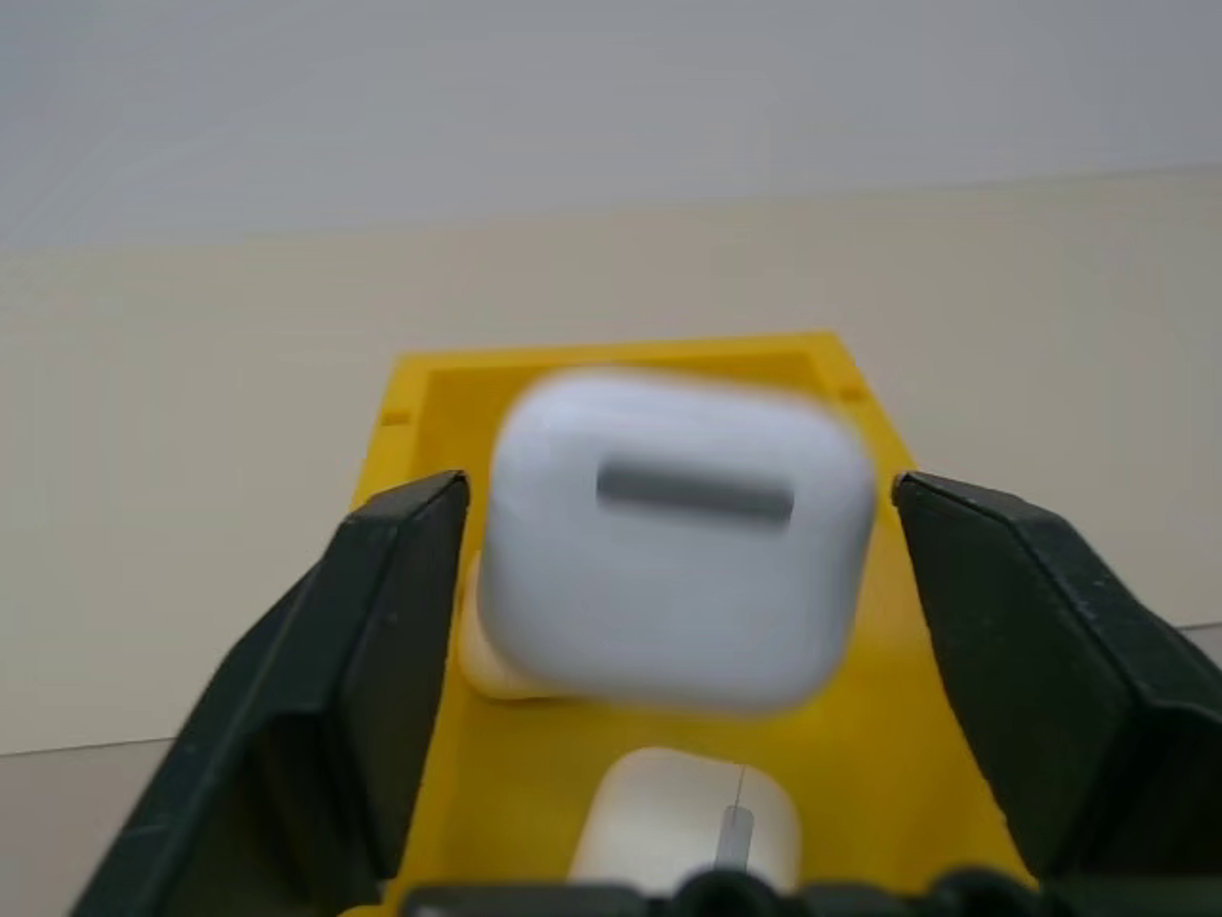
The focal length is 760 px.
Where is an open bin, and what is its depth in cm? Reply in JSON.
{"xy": [424, 392], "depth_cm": 20.5}
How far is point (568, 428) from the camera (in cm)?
9.0
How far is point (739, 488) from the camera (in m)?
0.091
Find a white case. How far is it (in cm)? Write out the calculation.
Location: (667, 558)
Endpoints: (485, 525), (867, 555)
Span in the image = √((867 - 485)² + (555 - 525)²) = 383 px
True span ≈ 4.8 cm
Distance = focal length × true span / span in the image = 760 × 4.8 / 383 = 9.5 cm
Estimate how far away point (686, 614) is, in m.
0.093
